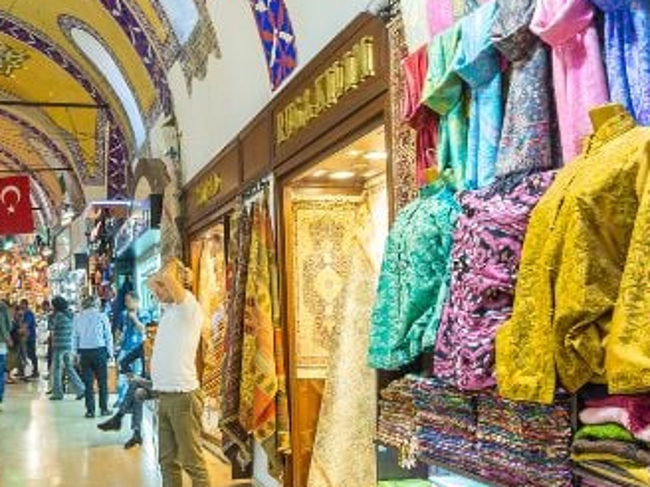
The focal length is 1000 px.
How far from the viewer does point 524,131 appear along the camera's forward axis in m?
2.58

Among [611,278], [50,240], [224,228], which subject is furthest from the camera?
[50,240]

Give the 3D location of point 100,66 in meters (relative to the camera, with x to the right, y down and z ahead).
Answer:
(-2.90, -2.28, 12.48)

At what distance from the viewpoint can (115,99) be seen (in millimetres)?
13020

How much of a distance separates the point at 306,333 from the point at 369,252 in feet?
2.62

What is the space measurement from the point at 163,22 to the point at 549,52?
669 cm

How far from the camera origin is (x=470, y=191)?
2.71 meters

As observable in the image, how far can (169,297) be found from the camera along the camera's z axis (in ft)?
17.6

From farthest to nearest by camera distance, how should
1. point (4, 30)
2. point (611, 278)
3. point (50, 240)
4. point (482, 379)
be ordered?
point (50, 240)
point (4, 30)
point (482, 379)
point (611, 278)

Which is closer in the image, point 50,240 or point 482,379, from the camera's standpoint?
point 482,379

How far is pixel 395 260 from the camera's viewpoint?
2938 millimetres

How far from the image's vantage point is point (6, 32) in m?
13.0

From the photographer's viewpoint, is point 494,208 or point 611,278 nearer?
point 611,278

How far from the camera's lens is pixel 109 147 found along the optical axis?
15.8 metres

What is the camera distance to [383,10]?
410cm

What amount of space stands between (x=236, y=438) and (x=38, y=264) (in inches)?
849

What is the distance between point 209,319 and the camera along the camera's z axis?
8163 millimetres

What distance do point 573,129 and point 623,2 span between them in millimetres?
348

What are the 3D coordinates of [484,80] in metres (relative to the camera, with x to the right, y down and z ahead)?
(0.43, -0.45, 2.79)

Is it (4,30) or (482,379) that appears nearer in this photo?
(482,379)

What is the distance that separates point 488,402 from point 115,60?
376 inches

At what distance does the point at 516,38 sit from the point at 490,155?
372 mm

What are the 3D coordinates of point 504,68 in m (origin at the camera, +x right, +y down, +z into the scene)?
(0.47, -0.47, 2.73)
